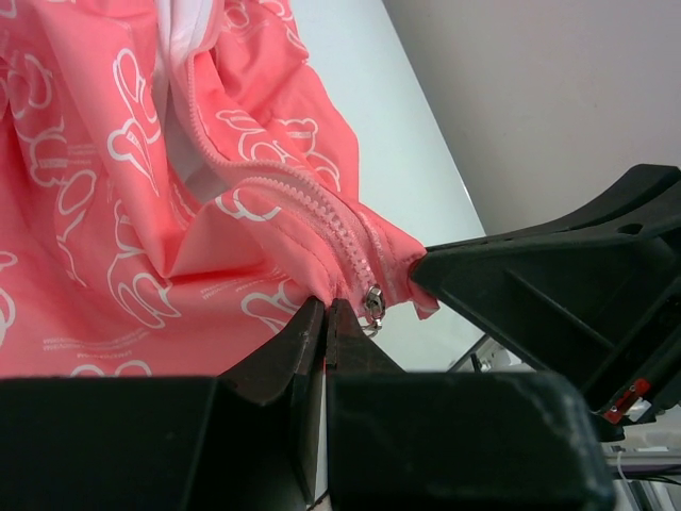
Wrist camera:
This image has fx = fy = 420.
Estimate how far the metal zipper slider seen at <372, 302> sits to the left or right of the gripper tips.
Right 1.7 centimeters

